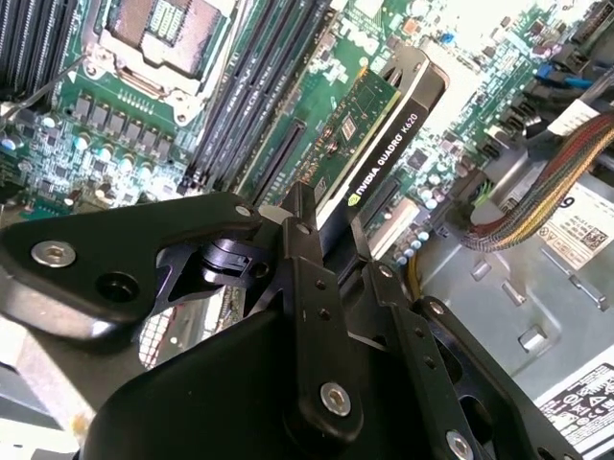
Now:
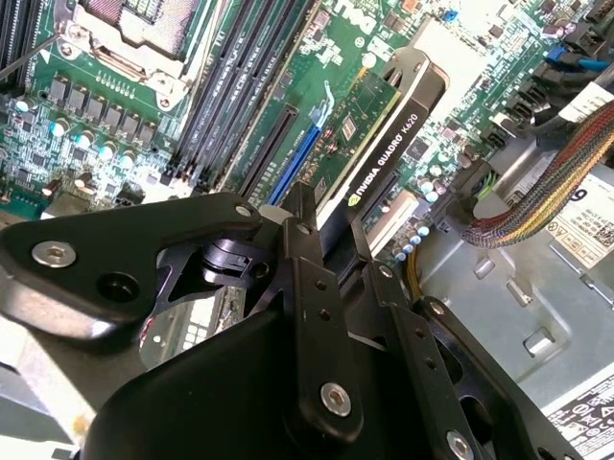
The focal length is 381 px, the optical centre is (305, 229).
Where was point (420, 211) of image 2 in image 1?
[420, 217]
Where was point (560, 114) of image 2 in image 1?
[549, 128]
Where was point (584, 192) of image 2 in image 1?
[572, 199]
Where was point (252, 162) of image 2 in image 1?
[263, 172]
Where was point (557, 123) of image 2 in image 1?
[546, 136]
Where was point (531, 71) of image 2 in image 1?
[521, 87]
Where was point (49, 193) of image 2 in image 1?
[70, 202]
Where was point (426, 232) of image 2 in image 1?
[426, 237]
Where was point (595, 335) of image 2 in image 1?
[582, 331]
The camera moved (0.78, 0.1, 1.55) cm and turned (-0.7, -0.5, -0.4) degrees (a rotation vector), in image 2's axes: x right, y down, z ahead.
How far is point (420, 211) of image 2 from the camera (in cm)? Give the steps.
Same point in image 1: (420, 217)
Lens distortion: small
With the camera's turn undone = (420, 217) rotated by (0.7, 0.5, 0.4) degrees = (424, 213)
Disparity in x = 424 - 420 = 4 px, too small to triangulate
Depth by eye ≈ 27.4 cm
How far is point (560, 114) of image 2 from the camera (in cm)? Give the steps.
Same point in image 1: (549, 128)
Lens distortion: small
With the camera's turn undone = (549, 128) rotated by (0.7, 0.5, 0.4) degrees = (555, 124)
Disparity in y = 124 - 114 = 10 px
Pixels from centre = 124 - 229 = -105 px
Depth = (focal length * move down - pixels from centre * move ahead) / disparity = (381 * 0.1 - (-105) * 1.55) / 10 = (38.1 - (-162.75)) / 10 = 200.85 / 10 = 20.1 cm
